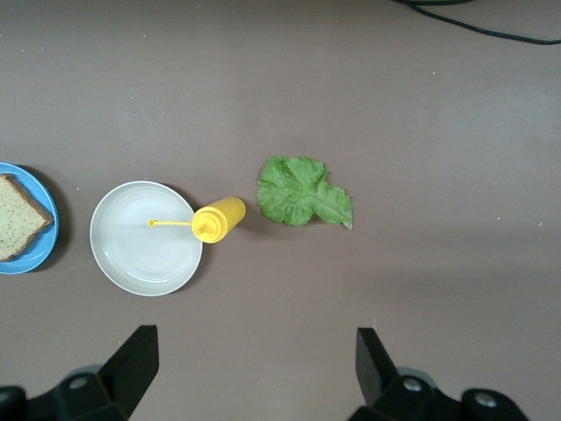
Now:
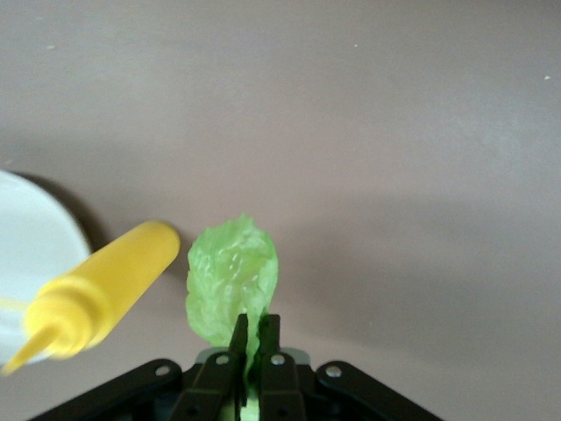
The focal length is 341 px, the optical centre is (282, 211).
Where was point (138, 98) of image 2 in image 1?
[212, 129]
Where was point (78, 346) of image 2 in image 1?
[216, 235]
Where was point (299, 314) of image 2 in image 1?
[322, 239]
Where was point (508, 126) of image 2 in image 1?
[419, 104]
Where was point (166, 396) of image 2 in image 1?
on the gripper
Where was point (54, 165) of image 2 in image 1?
[170, 175]
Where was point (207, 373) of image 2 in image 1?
on the gripper
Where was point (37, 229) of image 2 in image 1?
[165, 213]
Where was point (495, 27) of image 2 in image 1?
[397, 54]
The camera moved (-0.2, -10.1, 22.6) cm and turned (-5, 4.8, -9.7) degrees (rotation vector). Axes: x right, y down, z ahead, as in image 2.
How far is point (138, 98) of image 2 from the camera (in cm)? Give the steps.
In image 1: (212, 129)
Lens distortion: small
Without the rotation = (212, 129) rotated by (5, -4.8, 9.7) degrees = (198, 81)
Disparity in x = 198 − 138 = 60 px
Pixels from centre = 198 − 282 = -84 px
Depth = (focal length × move right − pixels from centre × move ahead) / disparity = (341 × (-0.2) − (-84) × 22.6) / 60 = (-68.2 − (-1898.4)) / 60 = 1830.2 / 60 = 30.5 cm
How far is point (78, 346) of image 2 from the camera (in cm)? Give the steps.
In image 1: (216, 235)
Lens distortion: small
Without the rotation = (216, 235) rotated by (5, -4.8, 9.7) degrees = (185, 191)
Disparity in y = 191 − 346 = -155 px
Pixels from centre = 191 − 211 = -20 px
Depth = (focal length × move down − pixels from centre × move ahead) / disparity = (341 × (-10.1) − (-20) × 22.6) / (-155) = (-3444.1 − (-452)) / (-155) = -2992.1 / (-155) = 19.3 cm
